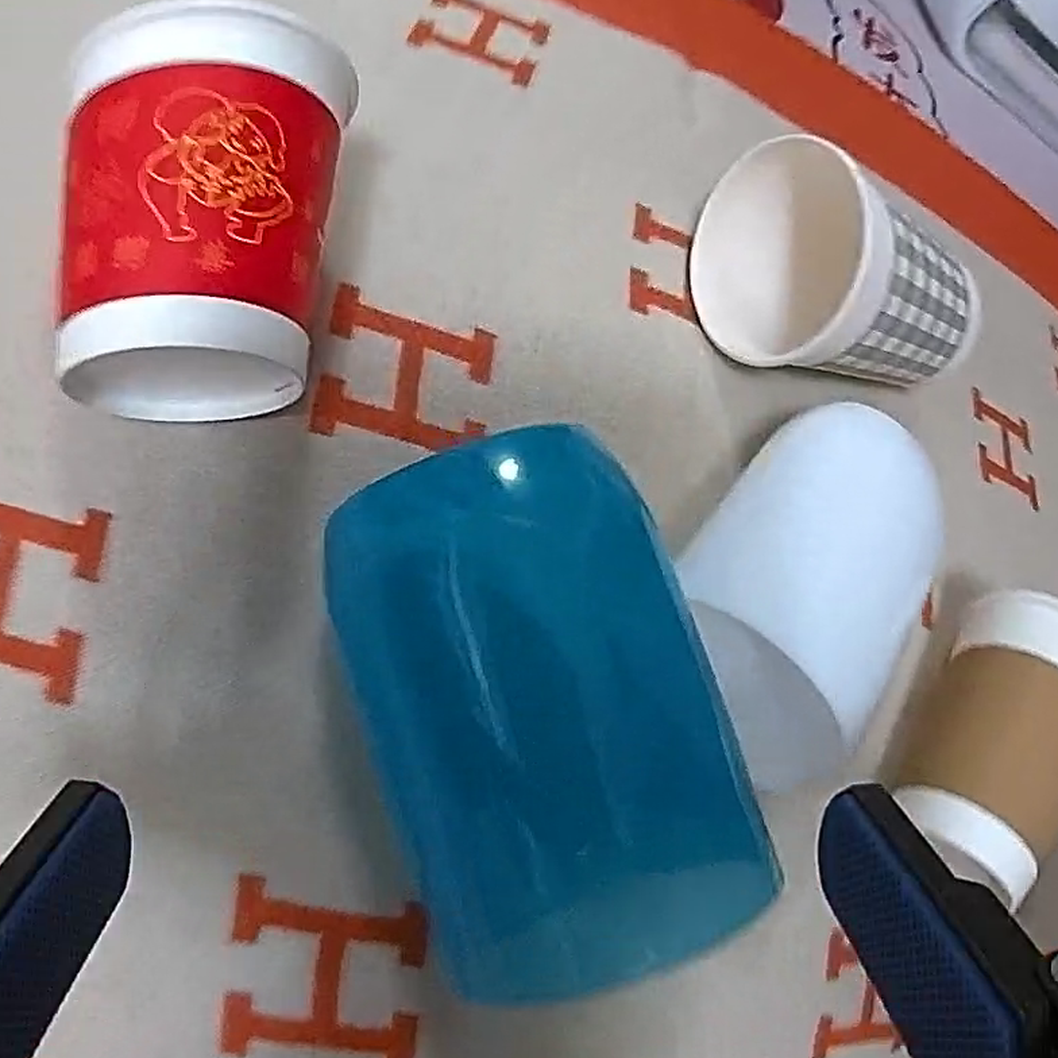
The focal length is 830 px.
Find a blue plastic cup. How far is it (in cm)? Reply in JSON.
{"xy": [553, 748], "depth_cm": 14.0}
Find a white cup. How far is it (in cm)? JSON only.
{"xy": [809, 576], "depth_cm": 17.2}
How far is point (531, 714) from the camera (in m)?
0.14
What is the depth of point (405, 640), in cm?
15.0
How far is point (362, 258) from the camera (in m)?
0.22
